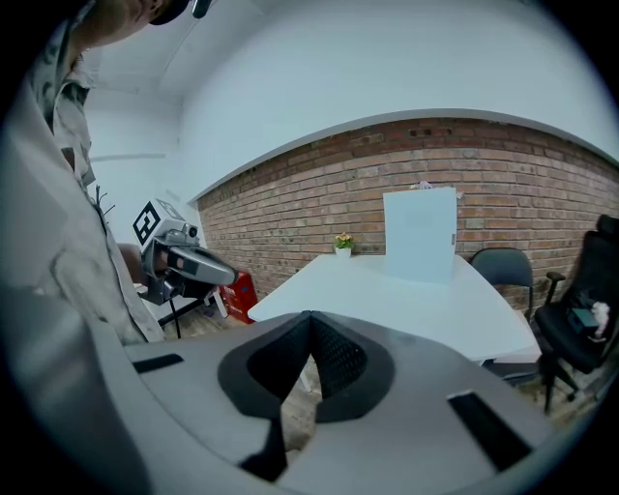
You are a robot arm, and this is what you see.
distance camera point <264, 236>
No need to be exact. Spell it out.
One hundred twenty centimetres
distance camera point <328, 301>
No need to be exact. Spell it out.
Forty-seven centimetres
distance camera point <298, 252>
No need to be exact. Spell it out.
One hundred seven centimetres
distance camera point <180, 186>
No need to be exact. Spell it out.
One hundred sixty-one centimetres
distance camera point <199, 216>
No need to be exact. Spell it out.
One hundred seventy-five centimetres
distance camera point <343, 113>
No need to be exact. Spell it out.
Fifty-six centimetres
Find the distance between point <435, 232> and the camera. No need to be exact. Spell it out.
Forty centimetres
